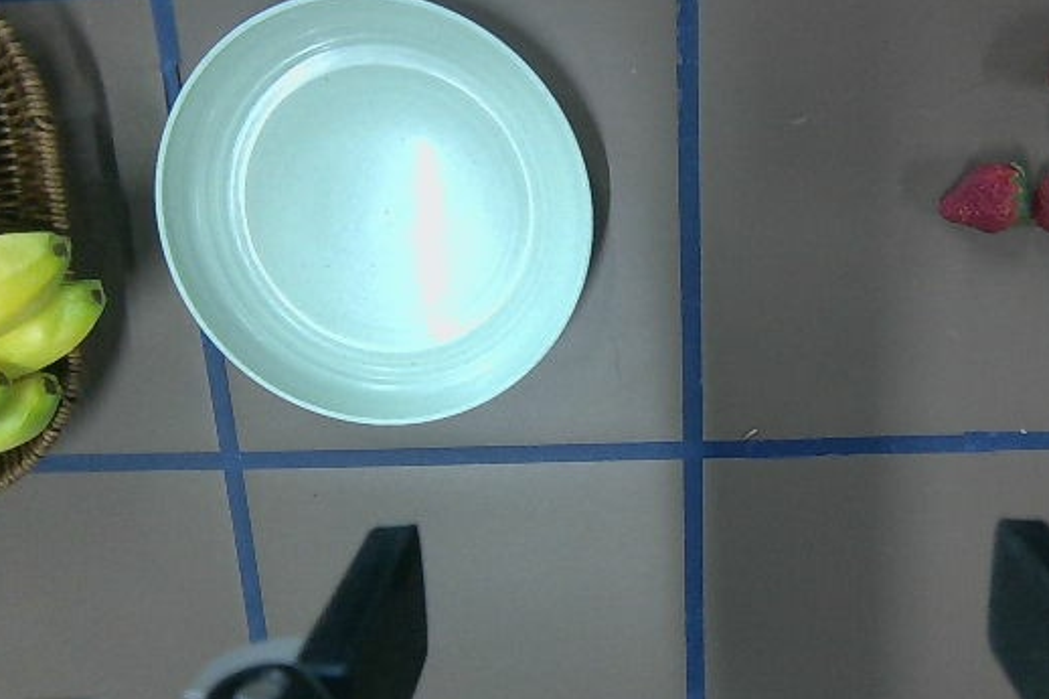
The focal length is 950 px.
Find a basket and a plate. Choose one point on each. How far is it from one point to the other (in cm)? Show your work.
Basket: pixel (21, 195), depth ~ 44.4 cm
Plate: pixel (371, 189), depth ~ 44.7 cm
Offset across the image ~ 16.4 cm
Depth offset = 44.7 - 44.4 = 0.3 cm
Total distance = sqrt(offset across the image**2 + depth offset**2) = sqrt(16.4**2 + 0.3**2) = 16.4 cm
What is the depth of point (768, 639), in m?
0.515
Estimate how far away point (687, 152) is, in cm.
44.4
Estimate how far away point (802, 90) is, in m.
0.436
